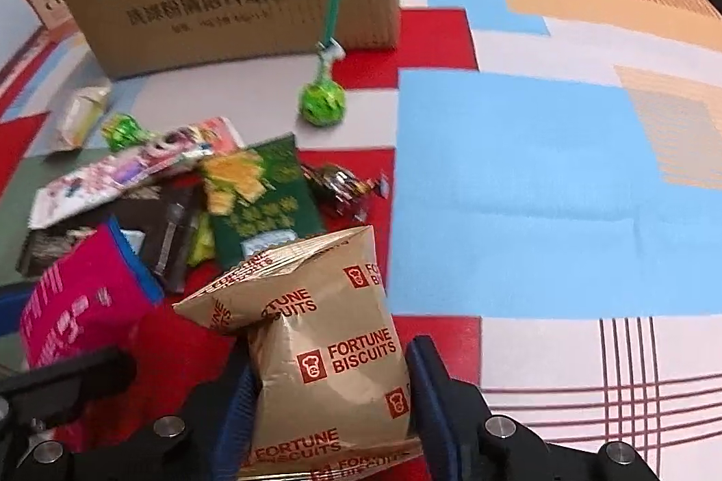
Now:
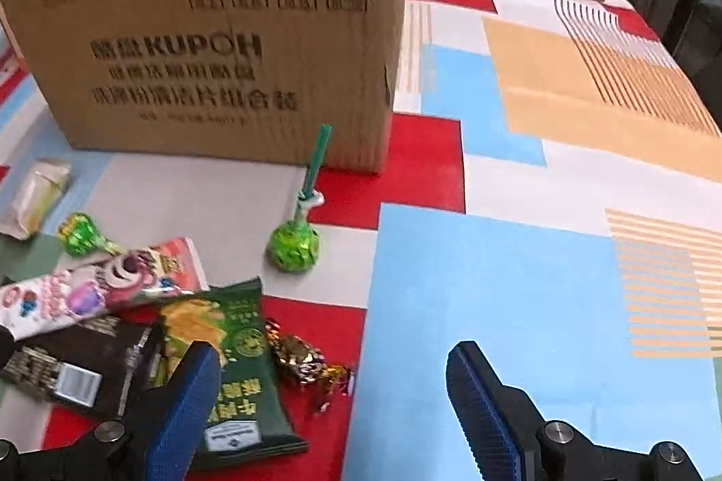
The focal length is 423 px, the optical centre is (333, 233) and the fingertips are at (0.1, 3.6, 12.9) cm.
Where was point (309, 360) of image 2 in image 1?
[344, 178]
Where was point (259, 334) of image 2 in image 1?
[294, 165]
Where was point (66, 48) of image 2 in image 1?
out of view
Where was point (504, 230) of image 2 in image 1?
[518, 83]
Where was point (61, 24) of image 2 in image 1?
out of view
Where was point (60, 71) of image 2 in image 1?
[97, 1]
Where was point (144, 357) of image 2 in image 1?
[185, 212]
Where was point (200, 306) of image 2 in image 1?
[238, 154]
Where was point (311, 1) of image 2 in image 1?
out of view
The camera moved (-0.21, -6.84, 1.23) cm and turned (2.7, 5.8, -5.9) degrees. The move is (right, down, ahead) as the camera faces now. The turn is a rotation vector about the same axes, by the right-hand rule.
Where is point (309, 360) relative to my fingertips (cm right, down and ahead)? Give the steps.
Same point in image 1: (344, 178)
Lens distortion: small
Without the rotation = (344, 178) rotated by (-2.7, -5.8, 5.9) degrees = (306, 197)
Parallax in y = 197 − 360 = -163 px
Pixels from centre = 197 − 233 = -36 px
Depth = (focal length × move down − pixels from centre × move ahead) / parallax = (423 × (-6.84) − (-36) × 1.23) / (-163) = (-2893.32 − (-44.28)) / (-163) = -2849.04 / (-163) = 17.5 cm
Right of the camera = (x − centre x) × depth / focal length = (309 − 333) × 17.5 / 423 = -1.0 cm
Down from the camera = (y − centre y) × depth / focal length = (360 − 233) × 17.5 / 423 = 5.3 cm
Offset = (right, down, depth) − fingertips = (-1.0, 5.3, 17.5) − (0.1, 3.6, 12.9) = (-1.1, 1.7, 4.6) cm
Would the fingertips close on that exact spot? no
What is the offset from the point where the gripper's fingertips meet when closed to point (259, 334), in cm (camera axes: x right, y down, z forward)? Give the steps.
Same point in image 1: (294, 165)
Lens distortion: small
Without the rotation = (294, 165) rotated by (-2.7, -5.8, 5.9) degrees = (257, 179)
Parallax in y = 179 − 334 = -155 px
Pixels from centre = 179 − 233 = -54 px
Depth = (focal length × move down − pixels from centre × move ahead) / parallax = (423 × (-6.84) − (-54) × 1.23) / (-155) = (-2893.32 − (-66.42)) / (-155) = -2826.9 / (-155) = 18.2 cm
Right of the camera ≈ -3.3 cm
Down from the camera ≈ 4.5 cm
Offset = (right, down, depth) − fingertips = (-3.3, 4.5, 18.2) − (0.1, 3.6, 12.9) = (-3.4, 0.9, 5.3) cm
Would the fingertips close on that exact spot? no
